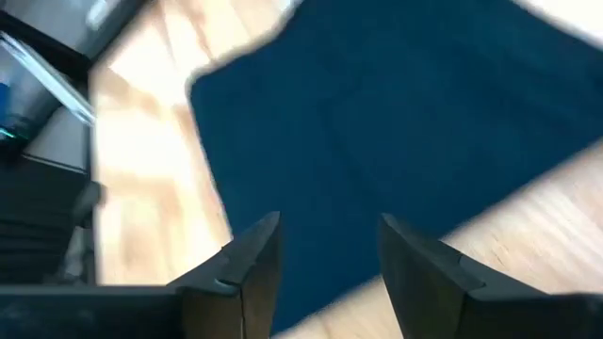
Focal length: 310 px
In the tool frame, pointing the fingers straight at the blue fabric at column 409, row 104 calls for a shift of 6 centimetres right and 3 centimetres up.
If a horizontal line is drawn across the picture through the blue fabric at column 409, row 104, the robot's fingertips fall below it.
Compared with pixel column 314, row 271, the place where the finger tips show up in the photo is higher.
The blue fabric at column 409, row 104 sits 12 centimetres from the gripper's fingertips.
